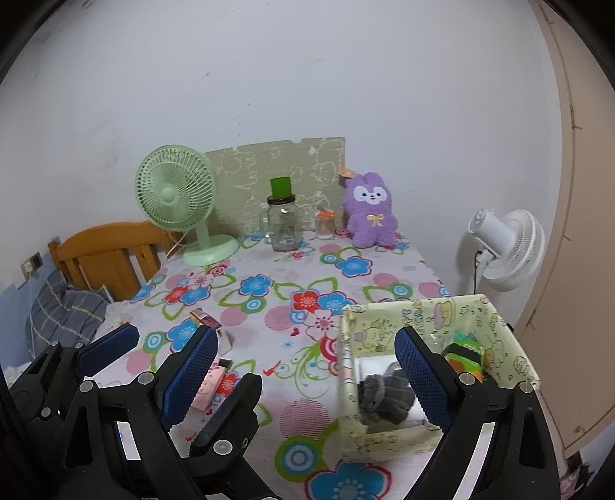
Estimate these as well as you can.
The distance between the camera and the green-orange package @ (463, 352) comes out to 0.20m.
Of the yellow patterned fabric bin @ (500, 335) and the purple plush bunny @ (370, 210), the one farther from the camera is the purple plush bunny.
From the lens, the surface at (140, 364) is about 0.30m away.
For the surface at (329, 360) versus the surface at (412, 236), closer to the camera is the surface at (329, 360).
